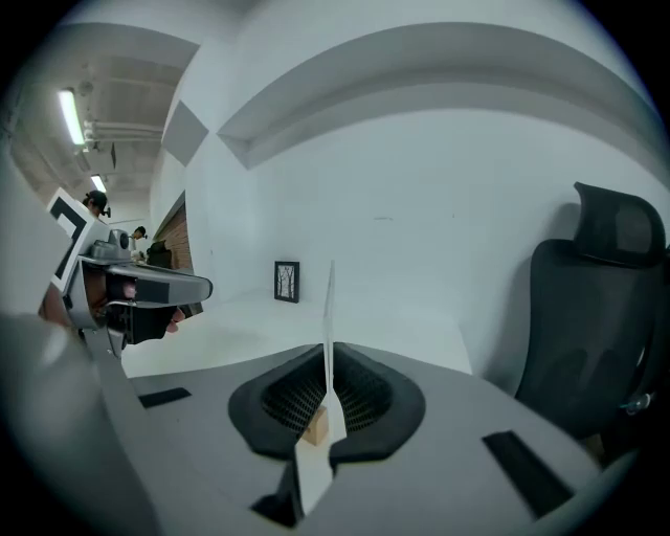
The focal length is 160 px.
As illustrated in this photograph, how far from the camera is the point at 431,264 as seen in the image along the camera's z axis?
1.189 feet

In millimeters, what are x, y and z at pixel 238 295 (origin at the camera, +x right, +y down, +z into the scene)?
(-419, 130, 635)

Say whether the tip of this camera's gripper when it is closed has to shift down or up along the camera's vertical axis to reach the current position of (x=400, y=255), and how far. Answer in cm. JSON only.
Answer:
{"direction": "up", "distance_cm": 8.0}

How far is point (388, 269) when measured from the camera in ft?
1.378

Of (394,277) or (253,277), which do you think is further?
(253,277)

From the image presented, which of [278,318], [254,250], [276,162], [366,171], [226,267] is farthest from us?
[254,250]

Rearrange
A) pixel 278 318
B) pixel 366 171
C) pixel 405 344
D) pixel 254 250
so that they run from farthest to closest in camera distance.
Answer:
1. pixel 254 250
2. pixel 278 318
3. pixel 366 171
4. pixel 405 344

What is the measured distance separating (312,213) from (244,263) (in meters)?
0.400

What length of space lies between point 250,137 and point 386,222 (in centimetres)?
71.4

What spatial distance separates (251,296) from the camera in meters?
0.632

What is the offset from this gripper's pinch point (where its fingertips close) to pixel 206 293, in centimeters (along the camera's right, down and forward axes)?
(-13.4, -2.3, 4.2)

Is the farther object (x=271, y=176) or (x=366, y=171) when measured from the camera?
(x=271, y=176)

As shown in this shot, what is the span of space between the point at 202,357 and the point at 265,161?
70.3 centimetres

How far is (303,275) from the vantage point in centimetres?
57.4

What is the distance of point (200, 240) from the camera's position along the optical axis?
581 millimetres

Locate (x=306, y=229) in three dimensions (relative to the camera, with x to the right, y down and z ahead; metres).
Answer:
(-0.091, -0.124, 0.525)

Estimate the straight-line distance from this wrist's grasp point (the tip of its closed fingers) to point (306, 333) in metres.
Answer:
0.325

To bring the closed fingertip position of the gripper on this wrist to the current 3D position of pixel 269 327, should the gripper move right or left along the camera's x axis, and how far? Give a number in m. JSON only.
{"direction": "left", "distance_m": 0.178}

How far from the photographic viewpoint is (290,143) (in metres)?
0.483

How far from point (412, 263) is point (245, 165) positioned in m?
0.788

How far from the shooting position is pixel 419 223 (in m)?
0.358

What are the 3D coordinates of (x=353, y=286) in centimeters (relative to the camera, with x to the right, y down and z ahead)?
(6.3, 6.2, 48.3)

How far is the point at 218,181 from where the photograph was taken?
51.4 cm

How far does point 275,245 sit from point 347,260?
30.9 centimetres

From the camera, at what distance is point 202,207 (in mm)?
521

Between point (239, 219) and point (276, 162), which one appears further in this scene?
point (239, 219)

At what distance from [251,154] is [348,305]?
0.762 m
